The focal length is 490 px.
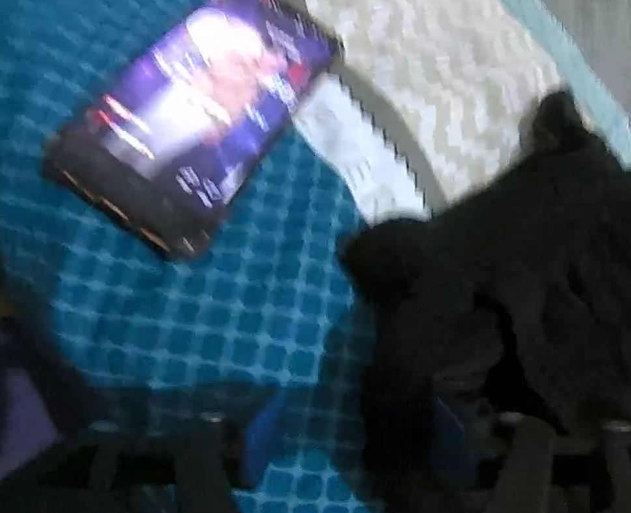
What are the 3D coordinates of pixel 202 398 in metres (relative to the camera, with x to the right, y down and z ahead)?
(-0.040, 0.049, 0.164)

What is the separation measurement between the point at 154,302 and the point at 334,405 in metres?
0.08

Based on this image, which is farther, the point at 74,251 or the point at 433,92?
the point at 433,92

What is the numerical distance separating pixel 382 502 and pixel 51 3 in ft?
0.85

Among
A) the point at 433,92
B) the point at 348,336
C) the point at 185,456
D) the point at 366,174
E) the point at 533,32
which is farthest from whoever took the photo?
the point at 533,32

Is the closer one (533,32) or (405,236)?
(405,236)

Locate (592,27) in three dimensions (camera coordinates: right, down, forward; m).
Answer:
(0.326, -0.286, 0.476)

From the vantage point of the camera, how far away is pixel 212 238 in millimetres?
188

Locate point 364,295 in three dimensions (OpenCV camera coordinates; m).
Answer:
(0.021, 0.016, 0.204)

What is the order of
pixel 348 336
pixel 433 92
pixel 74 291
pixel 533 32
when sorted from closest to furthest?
1. pixel 74 291
2. pixel 348 336
3. pixel 433 92
4. pixel 533 32

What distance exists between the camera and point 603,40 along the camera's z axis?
47.7 centimetres

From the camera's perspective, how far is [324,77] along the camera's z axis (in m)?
0.24

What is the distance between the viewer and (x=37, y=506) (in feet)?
0.20

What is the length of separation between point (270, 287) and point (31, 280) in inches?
3.69

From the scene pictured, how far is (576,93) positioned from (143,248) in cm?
41.7

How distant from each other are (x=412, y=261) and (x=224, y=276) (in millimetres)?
76

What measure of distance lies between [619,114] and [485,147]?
0.29 m

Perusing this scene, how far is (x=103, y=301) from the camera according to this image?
16.4 centimetres

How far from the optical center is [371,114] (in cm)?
24.9

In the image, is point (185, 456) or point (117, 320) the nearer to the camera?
point (185, 456)

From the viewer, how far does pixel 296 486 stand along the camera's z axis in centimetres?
16.4

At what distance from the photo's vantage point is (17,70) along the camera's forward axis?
16.6cm

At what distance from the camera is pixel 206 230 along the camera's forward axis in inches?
7.15
